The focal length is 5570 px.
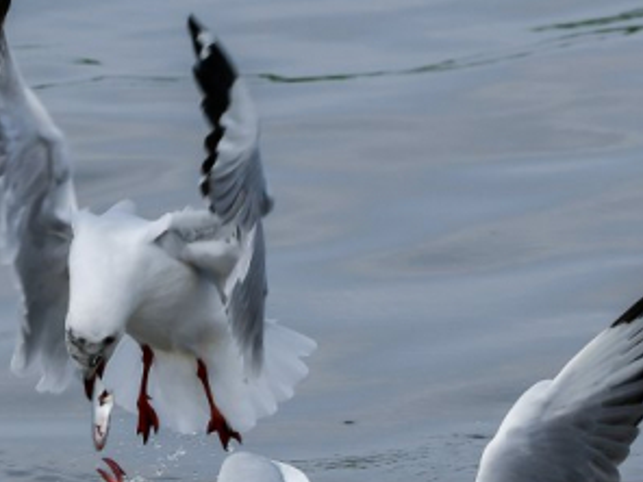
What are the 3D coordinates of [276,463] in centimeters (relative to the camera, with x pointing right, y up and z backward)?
(-15, -74, -1849)

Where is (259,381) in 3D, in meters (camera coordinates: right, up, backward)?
(-0.22, -0.49, -19.42)

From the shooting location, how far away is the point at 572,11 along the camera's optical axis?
30700 millimetres

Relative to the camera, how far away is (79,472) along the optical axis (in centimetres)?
1987

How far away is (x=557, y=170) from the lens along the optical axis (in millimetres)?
26207

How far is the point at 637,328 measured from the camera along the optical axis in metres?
14.9

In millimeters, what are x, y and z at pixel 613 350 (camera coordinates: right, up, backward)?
(789, -296, -15037)

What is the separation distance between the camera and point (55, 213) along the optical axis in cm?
1850

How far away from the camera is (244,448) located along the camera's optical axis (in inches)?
815

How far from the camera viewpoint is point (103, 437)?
58.6ft

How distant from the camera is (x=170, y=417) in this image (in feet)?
64.0

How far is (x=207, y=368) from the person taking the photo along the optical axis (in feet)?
64.6

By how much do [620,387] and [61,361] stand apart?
15.8 feet
